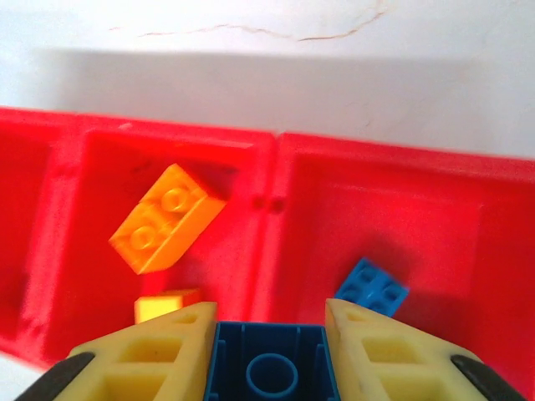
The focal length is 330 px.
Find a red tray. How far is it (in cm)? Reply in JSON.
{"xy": [445, 220], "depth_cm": 19.7}
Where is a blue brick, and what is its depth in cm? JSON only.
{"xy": [369, 287], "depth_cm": 19.2}
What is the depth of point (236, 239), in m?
0.23
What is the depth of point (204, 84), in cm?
25.5
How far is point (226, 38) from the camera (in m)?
0.25
